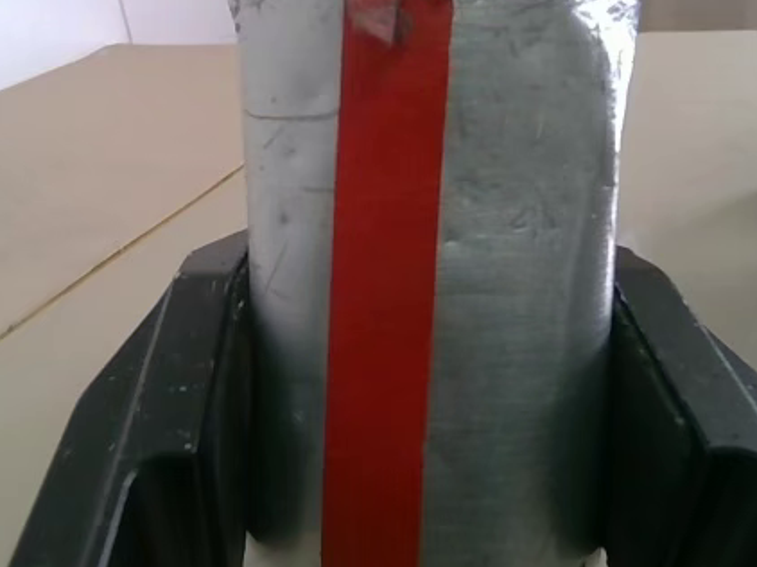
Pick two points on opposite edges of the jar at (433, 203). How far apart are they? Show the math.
Actual size ~ 3.5 cm
Opposite edges: (248, 211), (616, 197)
Size in the image = sqrt((616 - 248)**2 + (211 - 197)**2) = 368 px
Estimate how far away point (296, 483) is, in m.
0.070
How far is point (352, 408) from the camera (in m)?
0.063
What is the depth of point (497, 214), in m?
0.062
